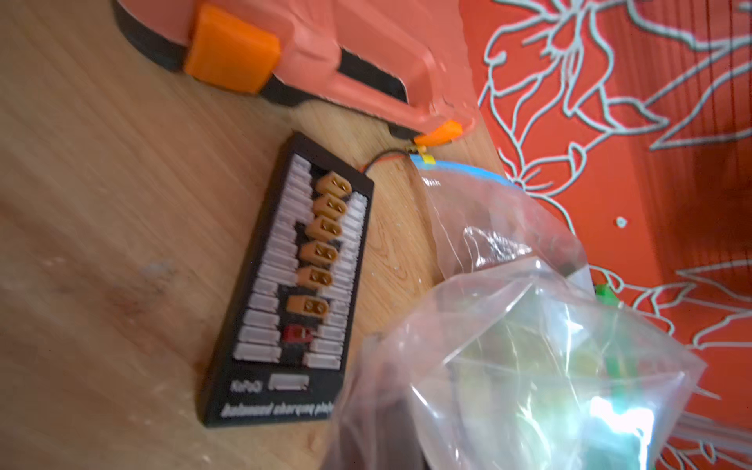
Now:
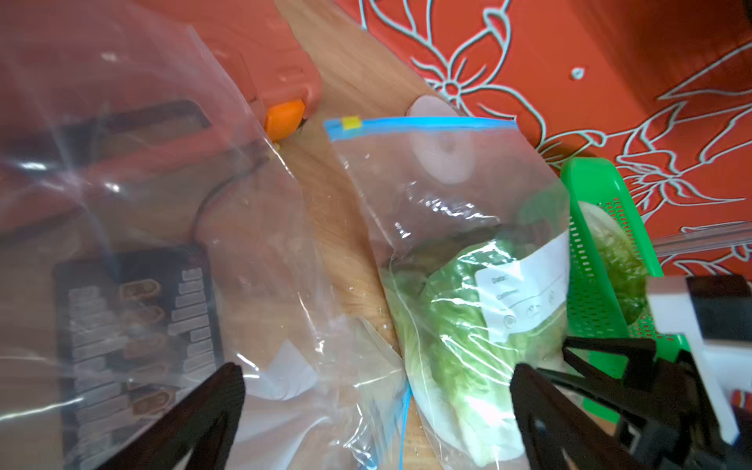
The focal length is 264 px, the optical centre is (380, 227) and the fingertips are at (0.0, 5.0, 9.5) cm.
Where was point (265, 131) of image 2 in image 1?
[431, 133]
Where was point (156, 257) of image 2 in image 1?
[347, 170]
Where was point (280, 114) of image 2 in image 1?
[448, 127]
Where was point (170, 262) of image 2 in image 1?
[354, 181]
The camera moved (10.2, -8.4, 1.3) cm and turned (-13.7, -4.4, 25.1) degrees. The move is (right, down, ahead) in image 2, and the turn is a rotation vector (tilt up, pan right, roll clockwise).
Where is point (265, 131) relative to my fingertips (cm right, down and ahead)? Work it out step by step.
In image 1: (431, 133)
Lens distortion: small
With the camera's turn undone = (431, 133) rotated by (13.7, 4.4, -25.1) degrees = (393, 33)
Shift in x = 393 - 265 = 128 px
Pixels from centre = 393 - 380 = 13 px
Depth = (focal length · move right - pixels from centre · move ahead) / shift = (264 · 10.2 - 13 · 1.3) / 128 = (2692.8 - 16.9) / 128 = 2675.9 / 128 = 20.9 cm
Right of the camera ≈ -9.2 cm
Down from the camera ≈ -7.1 cm
Offset = (right, down, depth) - fingertips = (-9.2, -7.1, 20.9) - (0.0, 5.0, 9.5) = (-9.2, -12.1, 11.4) cm
If I closed now, would that point be between the fingertips? no
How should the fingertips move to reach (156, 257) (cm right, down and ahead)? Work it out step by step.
In image 1: (347, 170)
Lens distortion: small
With the camera's turn undone = (347, 170) rotated by (13.7, 4.4, -25.1) degrees = (328, 119)
Shift in x = 328 - 156 = 172 px
Pixels from centre = 328 - 380 = -52 px
Depth = (focal length · move right - pixels from centre · move ahead) / shift = (264 · 10.2 - (-52) · 1.3) / 172 = (2692.8 - (-67.6)) / 172 = 2760.4 / 172 = 16.0 cm
Right of the camera = (x - centre x) · depth / focal length = (156 - 380) · 16.0 / 264 = -13.6 cm
Down from the camera = (y - centre y) · depth / focal length = (257 - 227) · 16.0 / 264 = 1.8 cm
Offset = (right, down, depth) - fingertips = (-13.6, 1.8, 16.0) - (0.0, 5.0, 9.5) = (-13.6, -3.2, 6.5) cm
If I closed now, would that point be between the fingertips? no
